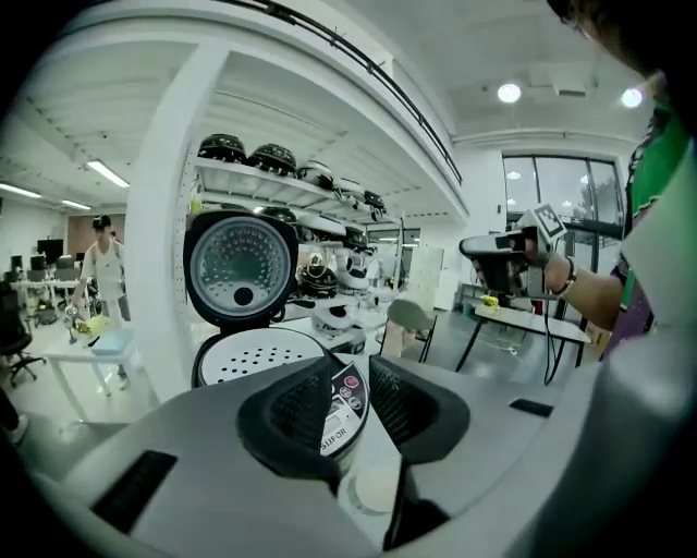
Operator: Estimate the true distance between the spot at pixel 266,150 and the spot at pixel 316,334. (in meters)
Robot: Roughly 1.54 m in a straight line.
Operator: Is the spot at pixel 328,337 nearer to the point the photo was taken from than the spot at pixel 415,225? True or false?
Robot: true
Operator: Between the spot at pixel 266,150 and the spot at pixel 465,299, which is further from where the shot was taken?
Robot: The spot at pixel 465,299 is further.
Operator: Where along the depth axis is the spot at pixel 316,334, counting from the camera, in meters?
Robot: Estimated at 1.55 m.
Operator: Which is the more distant of the spot at pixel 356,141 and the spot at pixel 427,307?
Robot: The spot at pixel 427,307 is the farther one.
